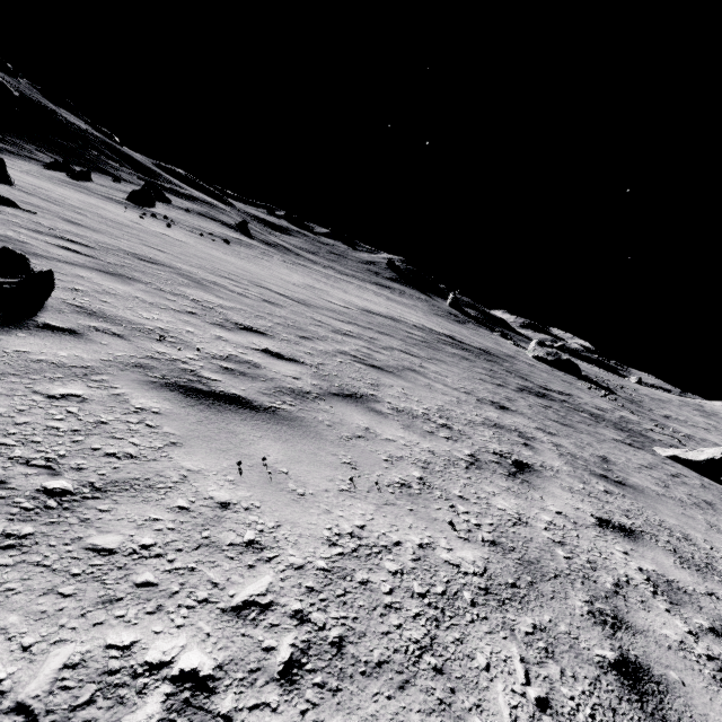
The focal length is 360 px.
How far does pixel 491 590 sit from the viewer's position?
1840mm

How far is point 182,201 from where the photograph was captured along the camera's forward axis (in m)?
46.0

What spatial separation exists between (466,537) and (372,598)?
982 millimetres

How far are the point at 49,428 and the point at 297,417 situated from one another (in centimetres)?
161

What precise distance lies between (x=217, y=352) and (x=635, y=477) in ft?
24.4

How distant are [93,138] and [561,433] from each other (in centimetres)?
6962

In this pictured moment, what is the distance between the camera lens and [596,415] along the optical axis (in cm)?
1538

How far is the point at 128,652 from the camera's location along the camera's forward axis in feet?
3.20

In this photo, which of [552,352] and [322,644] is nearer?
[322,644]

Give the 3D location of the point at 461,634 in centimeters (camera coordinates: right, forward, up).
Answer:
(42, 149, -113)

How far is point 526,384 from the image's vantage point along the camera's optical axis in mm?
16141

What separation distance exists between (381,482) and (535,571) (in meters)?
1.06

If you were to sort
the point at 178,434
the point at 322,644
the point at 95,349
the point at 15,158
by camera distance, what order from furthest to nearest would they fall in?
1. the point at 15,158
2. the point at 95,349
3. the point at 178,434
4. the point at 322,644

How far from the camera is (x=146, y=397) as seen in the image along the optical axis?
234 centimetres

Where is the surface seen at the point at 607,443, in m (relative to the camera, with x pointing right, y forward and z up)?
(6.34, 9.29, -2.13)

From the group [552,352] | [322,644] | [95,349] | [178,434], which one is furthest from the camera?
[552,352]

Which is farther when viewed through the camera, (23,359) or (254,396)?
(254,396)

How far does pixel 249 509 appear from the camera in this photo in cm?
171

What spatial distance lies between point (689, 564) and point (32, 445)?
5096 mm

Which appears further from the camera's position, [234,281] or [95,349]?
[234,281]

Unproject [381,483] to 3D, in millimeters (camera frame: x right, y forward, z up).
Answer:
(145, 2502, -848)

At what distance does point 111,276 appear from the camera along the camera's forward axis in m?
5.15

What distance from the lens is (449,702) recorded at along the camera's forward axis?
1.19 meters
